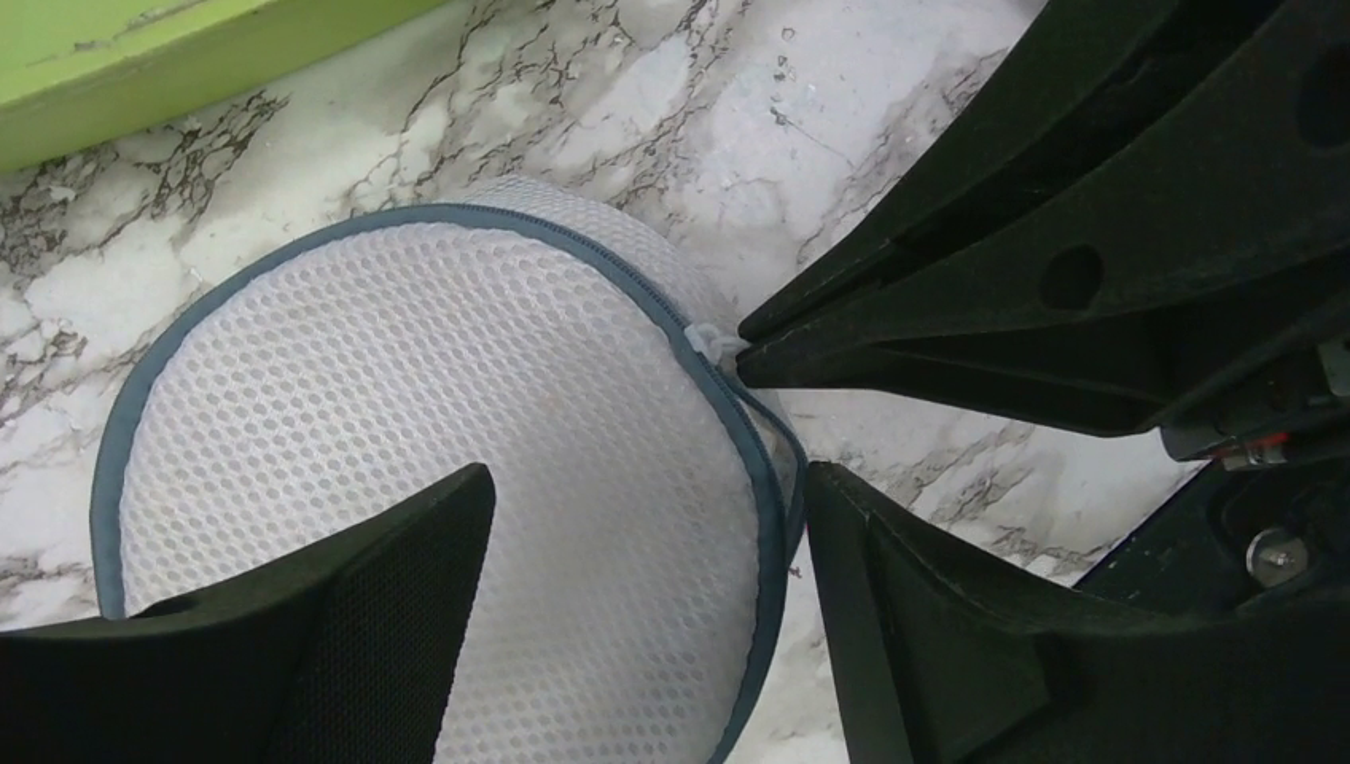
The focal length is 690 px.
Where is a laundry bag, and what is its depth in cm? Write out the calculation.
Position in the image: (494, 330)
Endpoints: (167, 328), (784, 597)
Span in pixels = sqrt((784 - 167)**2 + (597 - 328)**2) = 673 px
True span ~ 15.5 cm
Distance from the camera = focal length * true span / span in pixels = 690 * 15.5 / 673 = 15.9 cm
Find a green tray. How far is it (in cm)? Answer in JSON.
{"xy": [115, 64], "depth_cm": 19.3}
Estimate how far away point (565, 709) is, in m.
0.156
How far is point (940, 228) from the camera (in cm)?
11.1
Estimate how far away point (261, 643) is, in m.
0.066
